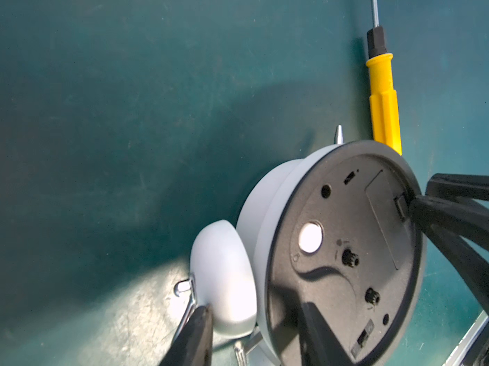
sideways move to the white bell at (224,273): left: 1.3 centimetres
